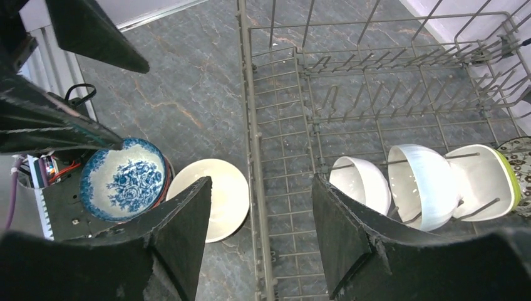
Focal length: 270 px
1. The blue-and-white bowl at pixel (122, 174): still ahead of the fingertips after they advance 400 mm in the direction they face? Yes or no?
no
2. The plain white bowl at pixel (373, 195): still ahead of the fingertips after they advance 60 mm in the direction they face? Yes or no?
yes
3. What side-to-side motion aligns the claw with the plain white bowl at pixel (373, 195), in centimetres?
right by 14 cm
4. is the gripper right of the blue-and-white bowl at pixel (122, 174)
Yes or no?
yes
